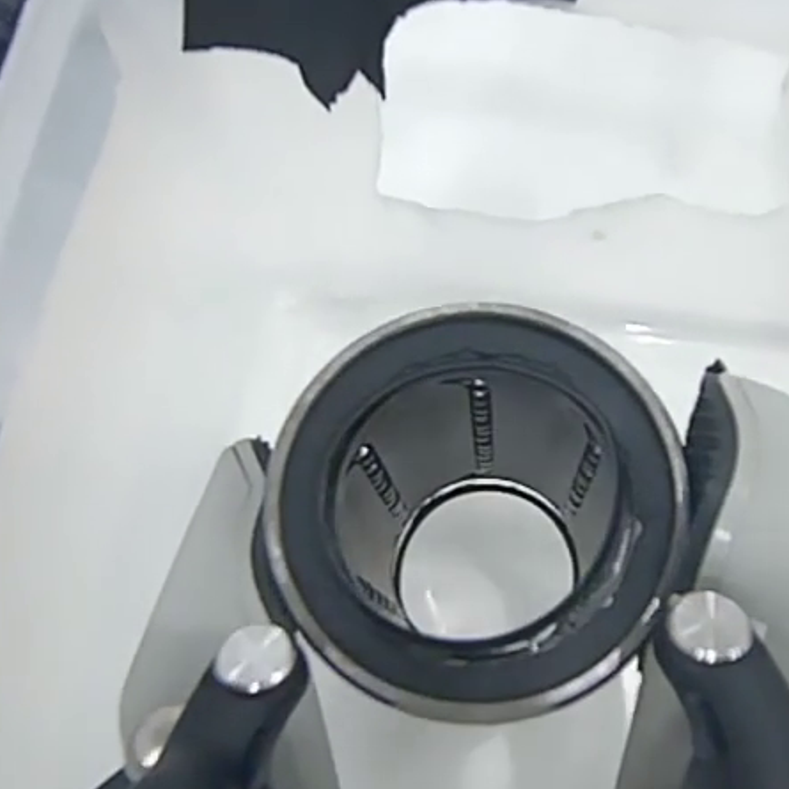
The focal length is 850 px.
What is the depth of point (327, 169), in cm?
17.1
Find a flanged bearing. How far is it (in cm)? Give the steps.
Position in the image: (561, 396)
Edge pixels: (392, 705), (557, 320)
Span in pixels = sqrt((557 - 392)^2 + (705 - 320)^2) = 419 px
Physical span: about 5.3 cm
Depth = focal length * physical span / span in pixels = 850 * 5.3 / 419 = 10.8 cm
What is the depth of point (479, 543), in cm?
19.5
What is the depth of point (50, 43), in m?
0.121
